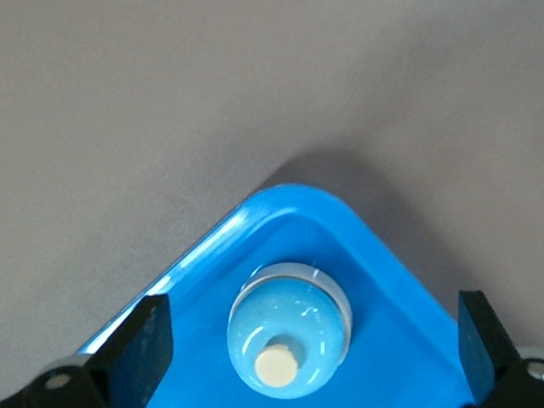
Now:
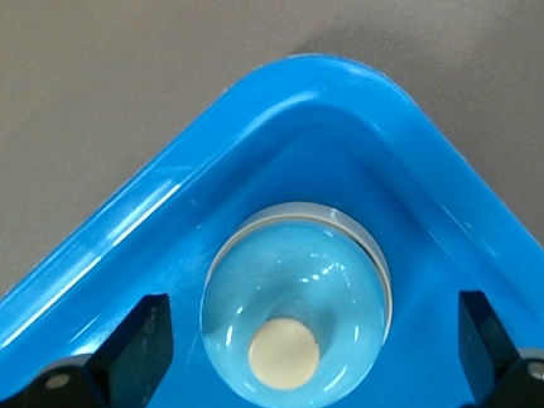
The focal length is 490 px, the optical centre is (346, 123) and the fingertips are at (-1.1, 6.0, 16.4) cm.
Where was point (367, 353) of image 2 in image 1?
[331, 361]
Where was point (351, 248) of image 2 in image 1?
[322, 297]
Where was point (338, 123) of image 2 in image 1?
[314, 220]
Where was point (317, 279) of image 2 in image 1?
[299, 317]
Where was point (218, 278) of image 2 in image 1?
[237, 315]
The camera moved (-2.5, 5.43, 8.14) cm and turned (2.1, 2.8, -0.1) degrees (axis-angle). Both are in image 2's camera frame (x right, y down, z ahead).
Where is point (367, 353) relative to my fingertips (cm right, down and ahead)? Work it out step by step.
Same point in image 1: (331, 361)
Lens distortion: small
With the camera's turn undone = (331, 361) rotated by (-2.1, -2.8, 0.1) degrees = (306, 384)
Shift in x = 306 - 367 = -61 px
Pixels from centre = 306 - 346 = -40 px
Depth = (focal length * move right - pixels from centre * move ahead) / shift = (490 * (-2.5) - (-40) * 8.14) / (-61) = (-1225 - (-325.6)) / (-61) = -899.4 / (-61) = 14.7 cm
Right of the camera = (x - centre x) * depth / focal length = (367 - 346) * 14.7 / 490 = 0.6 cm
Down from the camera = (y - centre y) * depth / focal length = (353 - 123) * 14.7 / 490 = 6.9 cm
Offset = (right, down, depth) - fingertips = (0.6, 6.9, 14.7) - (-1.1, 6.0, 16.4) = (1.7, 0.9, -1.7) cm
Between the fingers? yes
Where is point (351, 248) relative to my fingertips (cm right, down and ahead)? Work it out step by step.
Same point in image 1: (322, 297)
Lens distortion: small
With the camera's turn undone = (322, 297) rotated by (-2.1, -2.8, 0.1) degrees = (297, 318)
Shift in y = 318 - 248 = 70 px
Pixels from centre = 318 - 123 = 195 px
Depth = (focal length * move down - pixels from centre * move ahead) / shift = (490 * 5.43 - 195 * 8.14) / 70 = (2660.7 - 1587.3) / 70 = 1073.4 / 70 = 15.3 cm
Right of the camera = (x - centre x) * depth / focal length = (351 - 346) * 15.3 / 490 = 0.2 cm
Down from the camera = (y - centre y) * depth / focal length = (248 - 123) * 15.3 / 490 = 3.9 cm
Offset = (right, down, depth) - fingertips = (0.2, 3.9, 15.3) - (-1.1, 6.0, 16.4) = (1.3, -2.1, -1.1) cm
Between the fingers? no
